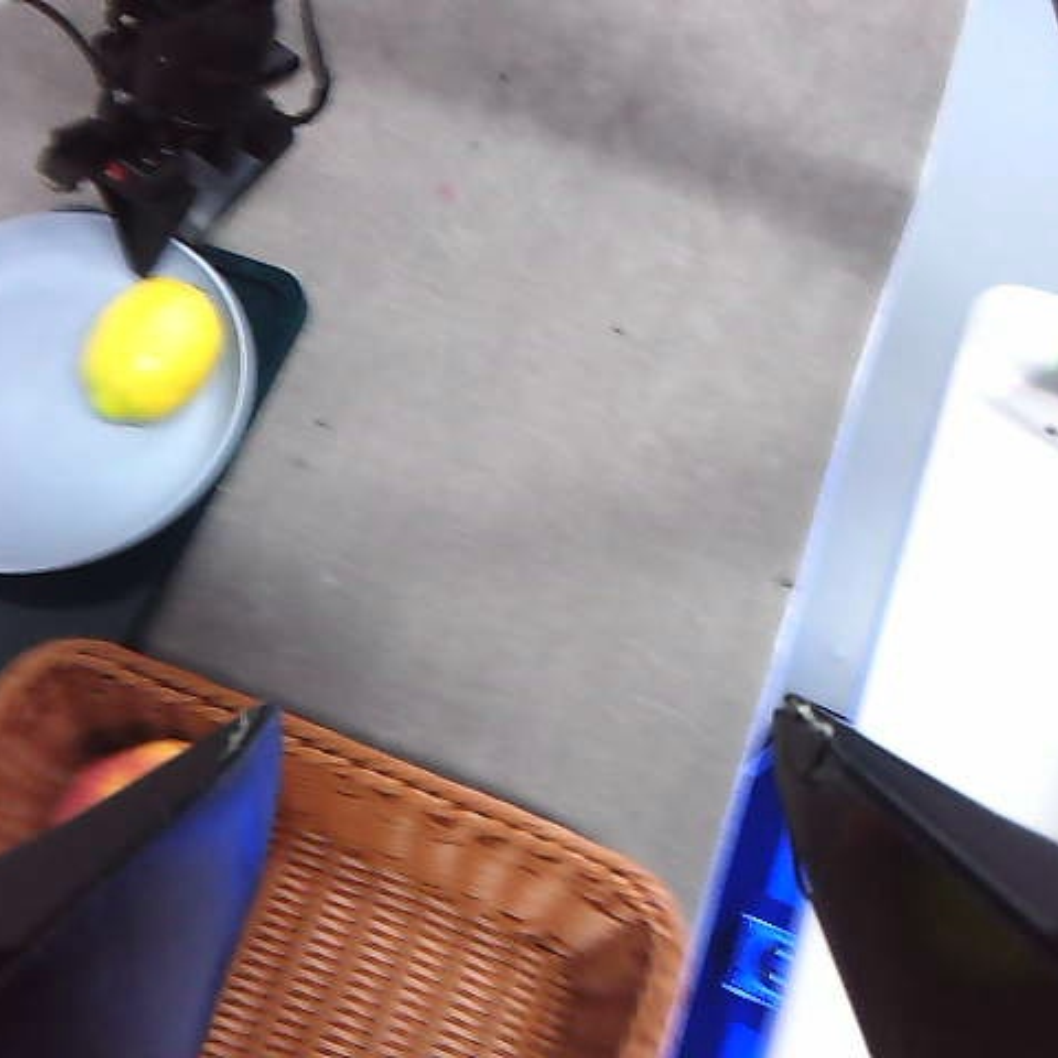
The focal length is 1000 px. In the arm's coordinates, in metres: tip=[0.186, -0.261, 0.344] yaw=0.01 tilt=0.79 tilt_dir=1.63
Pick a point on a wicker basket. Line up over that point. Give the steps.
Wicker basket: pixel (406, 904)
Going straight down, the gripper lands at: (575, 924)
Gap right in the image ≈ -0.009 m
Gap up in the image ≈ -0.018 m (measured in the arm's xy plane; from this camera angle, the point appears above the landing spot)
Image right, in the arm's axes = (cos(yaw), sin(yaw)) = (cos(0.01), sin(0.01)) = (1.000, 0.010)
Image up, in the arm's axes = (-sin(yaw), cos(yaw)) = (-0.010, 1.000)
Move = gap right × image right + gap up × image up = -0.009 × (1.000, 0.010) + (-0.018) × (-0.010, 1.000) = (-0.009, -0.018) m
New position = tip + move = (0.186, -0.261) + (-0.009, -0.018) = (0.177, -0.279) m
Distance to move = √((-0.009)² + (-0.018)²) = 0.02012 m
Lined up before moving (within 0.02 m)? 0.02012 ≥ 0.02, so no
